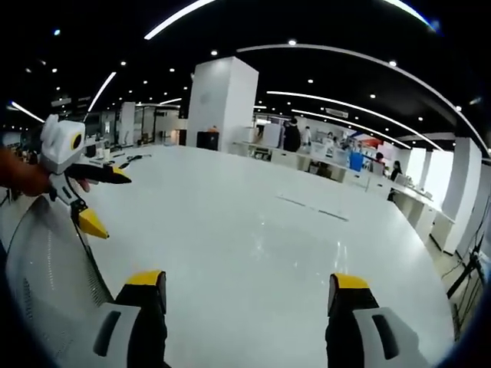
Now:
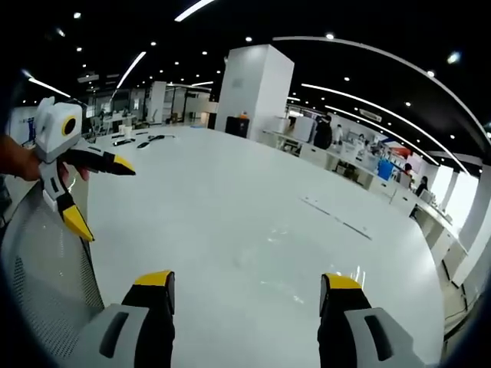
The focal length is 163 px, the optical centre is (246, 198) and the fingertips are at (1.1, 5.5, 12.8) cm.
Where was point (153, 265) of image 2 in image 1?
[148, 267]
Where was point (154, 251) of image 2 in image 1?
[151, 255]
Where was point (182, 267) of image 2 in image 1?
[176, 270]
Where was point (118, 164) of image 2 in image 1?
[117, 174]
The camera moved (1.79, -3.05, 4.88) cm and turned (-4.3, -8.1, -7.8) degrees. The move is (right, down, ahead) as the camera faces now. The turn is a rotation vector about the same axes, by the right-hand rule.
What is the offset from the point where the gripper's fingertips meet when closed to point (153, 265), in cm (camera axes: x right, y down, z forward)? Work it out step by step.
Match in image 1: (148, 267)
Lens distortion: too large to triangulate
Depth ≈ 22.5 cm
Right of the camera ≈ -15.5 cm
Down from the camera ≈ 11.3 cm
From the fingertips = (right, down, depth) - fingertips = (-15.5, 11.3, 22.5) - (1.1, 5.5, 12.8) = (-16.6, 5.8, 9.7) cm
Between the fingers? no
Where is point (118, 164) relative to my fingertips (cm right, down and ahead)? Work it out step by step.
Match in image 1: (117, 174)
Lens distortion: significant, but it mostly cancels in the depth
Without the rotation = (117, 174) rotated by (4.3, 8.1, 7.8) degrees = (154, 150)
Disparity in x = 154 - 118 = 36 px
Pixels from centre = 154 - 246 = -92 px
Depth = (focal length · move right - pixels from centre · move ahead) / disparity = (163 · 1.79 - (-92) · 4.88) / 36 = (291.77 - (-448.96)) / 36 = 740.73 / 36 = 20.6 cm
Right of the camera ≈ -21.3 cm
Down from the camera ≈ -5.7 cm
From the fingertips = (right, down, depth) - fingertips = (-21.3, -5.7, 20.6) - (1.1, 5.5, 12.8) = (-22.4, -11.2, 7.8) cm
Between the fingers? no
